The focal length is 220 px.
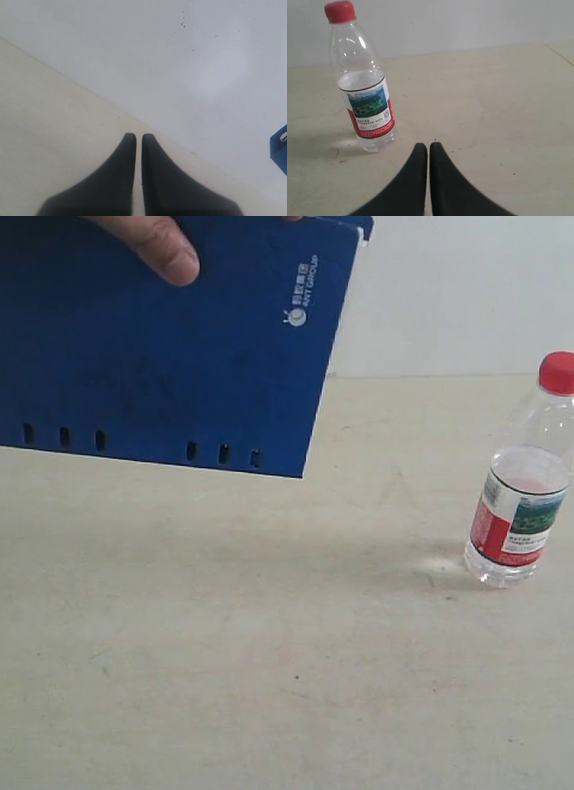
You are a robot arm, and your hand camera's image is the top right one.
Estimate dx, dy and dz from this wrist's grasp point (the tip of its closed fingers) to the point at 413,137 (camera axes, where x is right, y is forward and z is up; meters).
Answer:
(-0.028, 0.264, -0.035)

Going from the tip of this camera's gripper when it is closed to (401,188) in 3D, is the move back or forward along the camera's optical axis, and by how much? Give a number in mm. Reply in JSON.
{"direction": "back", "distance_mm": 47}

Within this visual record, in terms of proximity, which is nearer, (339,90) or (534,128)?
(534,128)

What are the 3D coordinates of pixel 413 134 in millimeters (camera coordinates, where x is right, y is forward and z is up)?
(-30, 391, -63)

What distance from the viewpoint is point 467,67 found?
0.585 m

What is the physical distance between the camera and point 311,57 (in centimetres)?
65.5

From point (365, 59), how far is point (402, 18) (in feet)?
1.187

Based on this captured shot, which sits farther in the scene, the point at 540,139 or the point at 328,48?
the point at 328,48

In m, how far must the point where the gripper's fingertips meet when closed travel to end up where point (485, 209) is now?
0.060

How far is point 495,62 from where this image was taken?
1.961 ft

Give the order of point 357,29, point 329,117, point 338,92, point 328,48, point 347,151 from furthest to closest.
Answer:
point 328,48 > point 338,92 > point 329,117 > point 347,151 > point 357,29

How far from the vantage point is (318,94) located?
53.6 cm

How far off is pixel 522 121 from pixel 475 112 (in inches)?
3.38

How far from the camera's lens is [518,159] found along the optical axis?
1.074 feet

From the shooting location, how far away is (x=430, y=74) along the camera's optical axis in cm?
57.1

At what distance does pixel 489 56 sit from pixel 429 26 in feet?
0.620

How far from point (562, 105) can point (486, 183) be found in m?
0.237

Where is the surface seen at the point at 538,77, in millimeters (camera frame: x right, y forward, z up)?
(251, 515, 50)

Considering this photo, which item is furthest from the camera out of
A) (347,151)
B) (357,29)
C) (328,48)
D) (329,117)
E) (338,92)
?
(328,48)

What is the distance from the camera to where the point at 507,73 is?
54.2 centimetres

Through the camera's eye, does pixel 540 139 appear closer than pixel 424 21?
Yes

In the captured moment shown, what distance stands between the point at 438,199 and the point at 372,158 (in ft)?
0.999

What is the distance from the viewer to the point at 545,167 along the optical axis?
31.3 cm

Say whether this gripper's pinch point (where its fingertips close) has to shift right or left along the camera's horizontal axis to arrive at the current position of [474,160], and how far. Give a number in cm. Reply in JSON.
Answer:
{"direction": "right", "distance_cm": 6.7}

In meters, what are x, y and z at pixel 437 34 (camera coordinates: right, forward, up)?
(0.023, 0.637, 0.185)

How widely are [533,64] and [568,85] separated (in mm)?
112

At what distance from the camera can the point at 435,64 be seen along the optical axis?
0.619 meters
